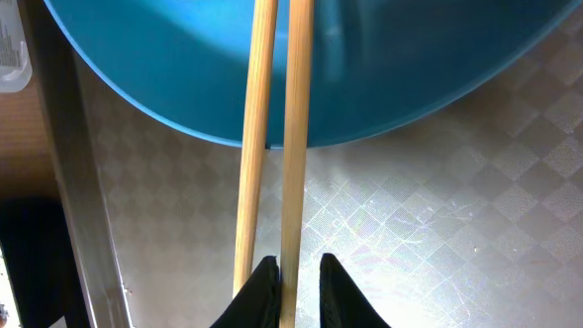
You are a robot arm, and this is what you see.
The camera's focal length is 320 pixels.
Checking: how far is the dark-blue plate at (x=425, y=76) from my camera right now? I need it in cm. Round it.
10 cm
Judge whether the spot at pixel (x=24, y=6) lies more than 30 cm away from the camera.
no
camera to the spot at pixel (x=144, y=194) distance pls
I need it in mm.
185 mm
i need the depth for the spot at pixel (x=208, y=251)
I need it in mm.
179 mm
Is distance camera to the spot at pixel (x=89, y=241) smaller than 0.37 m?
yes
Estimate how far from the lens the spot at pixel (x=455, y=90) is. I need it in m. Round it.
0.09 m
